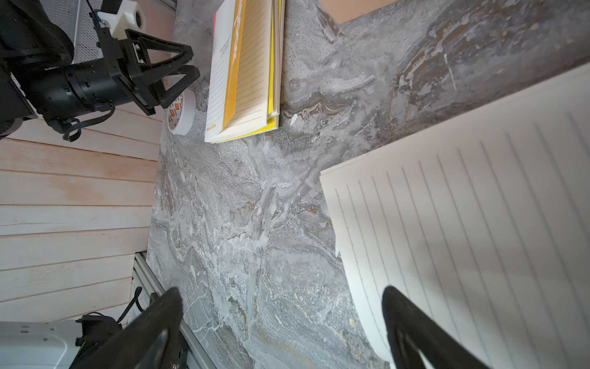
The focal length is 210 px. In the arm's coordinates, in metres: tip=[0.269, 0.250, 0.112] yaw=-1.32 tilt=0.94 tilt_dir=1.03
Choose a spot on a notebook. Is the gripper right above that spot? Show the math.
Notebook: pixel (459, 209)
Spot straight below the gripper: (355, 270)
Gap right in the picture ≈ 0.060 m
Gap up in the picture ≈ 0.039 m
Picture right, in the arm's axes = (cos(yaw), sin(yaw)) = (cos(-1.32), sin(-1.32)) = (0.248, -0.969)
Picture up, in the arm's axes = (-sin(yaw), cos(yaw)) = (0.969, 0.248)
Move = gap right × picture right + gap up × picture up = 0.060 × (0.248, -0.969) + 0.039 × (0.969, 0.248) = (0.053, -0.048) m
Target = tip + move = (0.269, 0.250) + (0.053, -0.048) = (0.322, 0.202) m
Length of the move = √(0.053² + (-0.048)²) = 0.072 m
Lined up (within 0.02 m)? 0.072 ≥ 0.02, so no
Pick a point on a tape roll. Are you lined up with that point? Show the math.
Tape roll: pixel (181, 109)
Spot straight below the gripper: (355, 270)
Gap right in the picture ≈ -0.349 m
Gap up in the picture ≈ 0.230 m
Picture right, in the arm's axes = (cos(yaw), sin(yaw)) = (cos(-1.32), sin(-1.32)) = (0.248, -0.969)
Picture up, in the arm's axes = (-sin(yaw), cos(yaw)) = (0.969, 0.248)
Move = gap right × picture right + gap up × picture up = -0.349 × (0.248, -0.969) + 0.230 × (0.969, 0.248) = (0.136, 0.395) m
Target = tip + move = (0.269, 0.250) + (0.136, 0.395) = (0.405, 0.645) m
Length of the move = √(0.136² + 0.395²) = 0.418 m
Lined up (within 0.02 m)? 0.418 ≥ 0.02, so no
